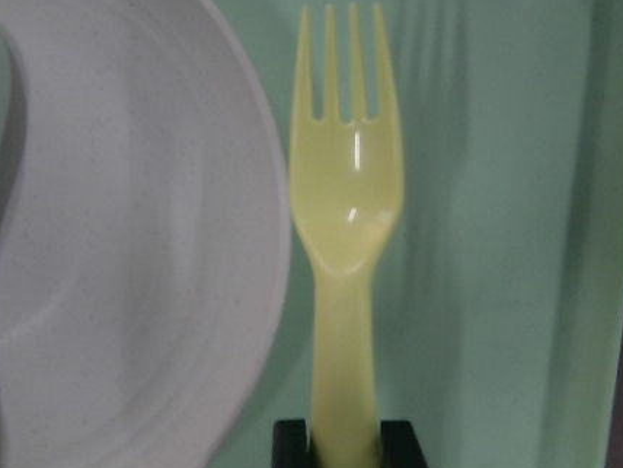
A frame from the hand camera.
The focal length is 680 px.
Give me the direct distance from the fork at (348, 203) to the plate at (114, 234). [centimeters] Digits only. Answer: 7.7
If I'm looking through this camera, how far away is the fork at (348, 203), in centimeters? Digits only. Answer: 16.4
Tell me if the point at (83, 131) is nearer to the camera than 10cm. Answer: No
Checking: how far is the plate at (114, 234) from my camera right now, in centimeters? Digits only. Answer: 20.0
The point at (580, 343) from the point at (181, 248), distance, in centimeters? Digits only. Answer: 12.1
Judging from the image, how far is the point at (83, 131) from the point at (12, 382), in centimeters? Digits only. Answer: 7.9
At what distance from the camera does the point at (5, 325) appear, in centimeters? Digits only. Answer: 20.2
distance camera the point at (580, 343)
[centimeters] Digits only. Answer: 20.2
